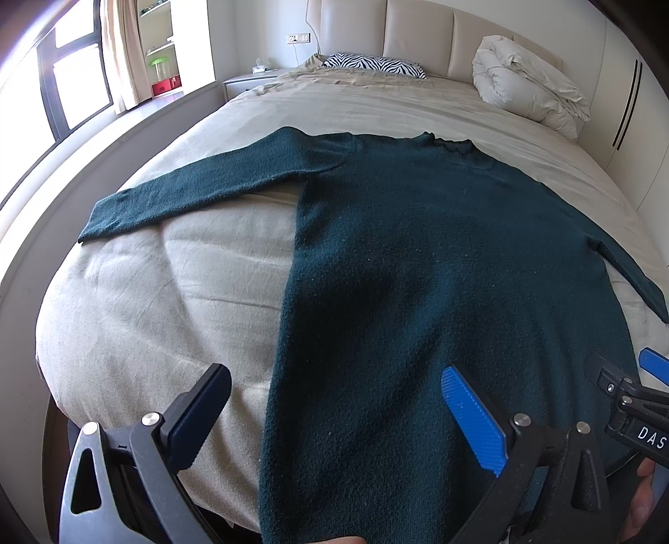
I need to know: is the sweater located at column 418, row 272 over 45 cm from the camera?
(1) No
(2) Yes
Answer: 1
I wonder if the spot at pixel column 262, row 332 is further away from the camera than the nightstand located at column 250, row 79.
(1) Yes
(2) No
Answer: 2
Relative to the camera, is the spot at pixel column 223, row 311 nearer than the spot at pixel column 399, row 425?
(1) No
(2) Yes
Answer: 1
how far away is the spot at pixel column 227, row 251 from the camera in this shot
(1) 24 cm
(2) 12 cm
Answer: 1
